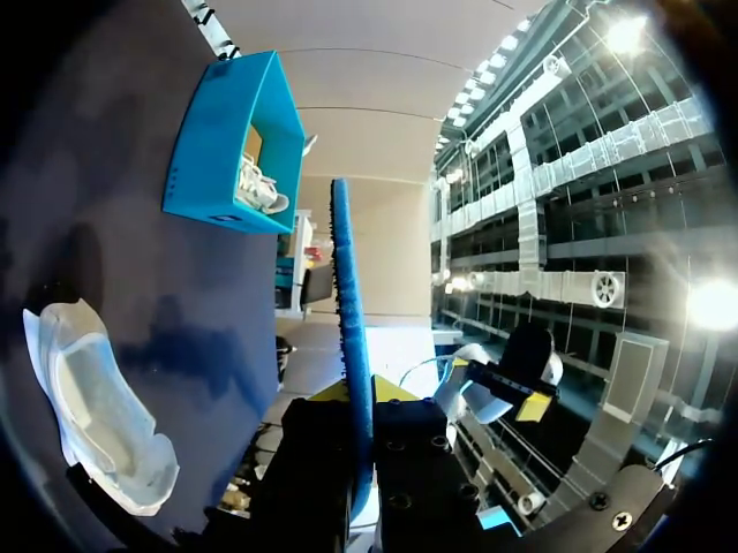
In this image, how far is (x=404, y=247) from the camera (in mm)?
2516

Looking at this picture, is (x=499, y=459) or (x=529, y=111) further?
(x=499, y=459)

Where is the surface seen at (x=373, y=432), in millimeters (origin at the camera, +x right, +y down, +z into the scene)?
(2, 53, 74)

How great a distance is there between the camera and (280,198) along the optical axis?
0.554 meters

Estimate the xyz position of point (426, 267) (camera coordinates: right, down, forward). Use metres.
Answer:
(0.625, -0.153, 2.506)

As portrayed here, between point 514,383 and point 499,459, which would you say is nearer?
point 514,383

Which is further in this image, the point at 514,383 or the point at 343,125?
the point at 343,125

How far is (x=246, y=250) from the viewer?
62.6 cm

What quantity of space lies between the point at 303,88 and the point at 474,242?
6285 mm

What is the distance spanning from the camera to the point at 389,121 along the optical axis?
1.998m

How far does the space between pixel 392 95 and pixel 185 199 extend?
213.3cm

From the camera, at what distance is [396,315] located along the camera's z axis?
7.839 ft

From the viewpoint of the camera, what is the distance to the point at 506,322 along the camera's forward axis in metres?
5.527

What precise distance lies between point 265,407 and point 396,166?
2.526 metres

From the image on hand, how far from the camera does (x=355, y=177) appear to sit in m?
2.583

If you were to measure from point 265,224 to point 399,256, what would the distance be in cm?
212.2

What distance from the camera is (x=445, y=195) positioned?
7167mm
